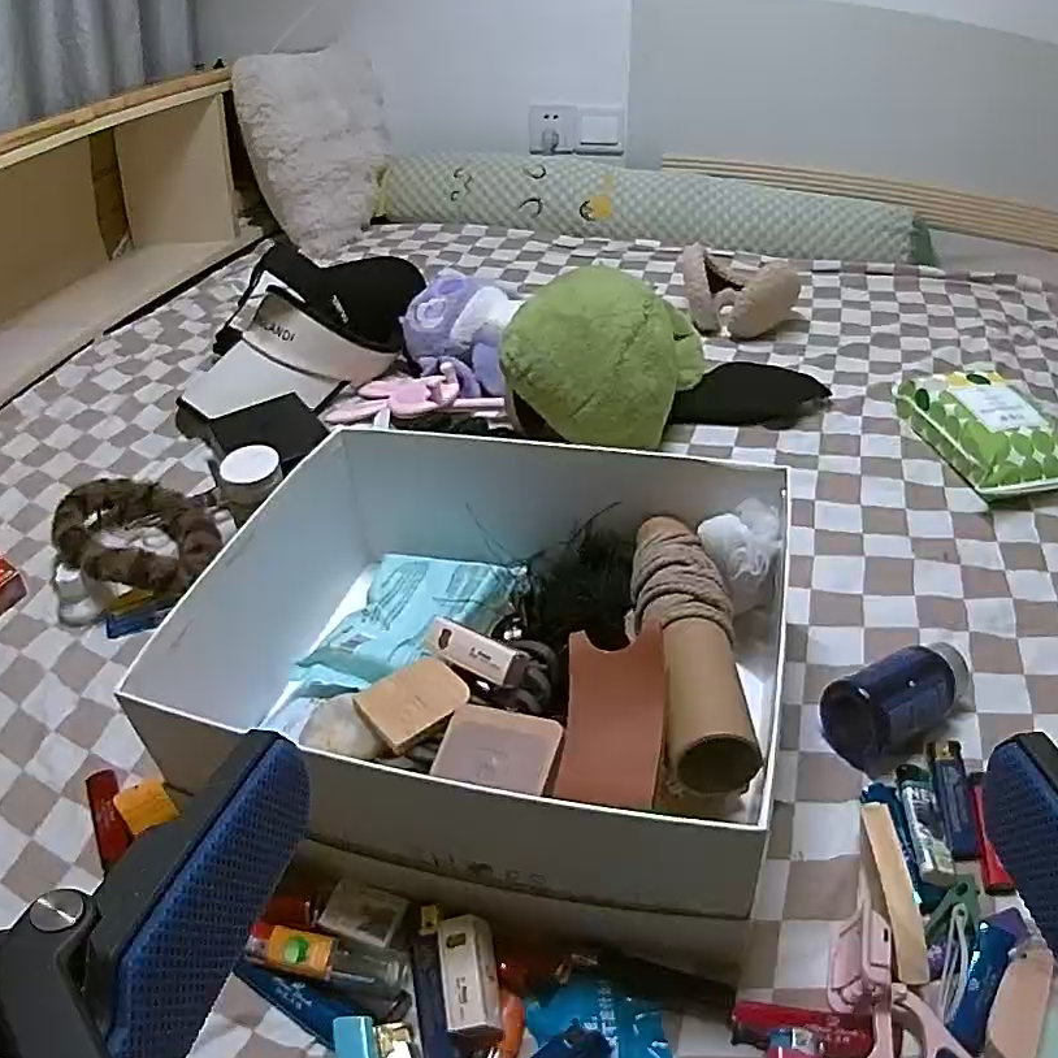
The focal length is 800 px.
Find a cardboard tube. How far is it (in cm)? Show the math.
Pixel: (710, 742)
Edge pixels: (666, 718), (742, 695)
Span in the image = sqrt((742 - 666)**2 + (718 - 695)**2) = 79 px
Real span ~ 3.8 cm
Distance = focal length * real span / span in the image = 800 * 3.8 / 79 = 38.5 cm
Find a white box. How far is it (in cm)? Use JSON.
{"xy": [645, 877], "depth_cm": 31.0}
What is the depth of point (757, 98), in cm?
122.4
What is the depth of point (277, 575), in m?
0.47
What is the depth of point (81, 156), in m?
0.98
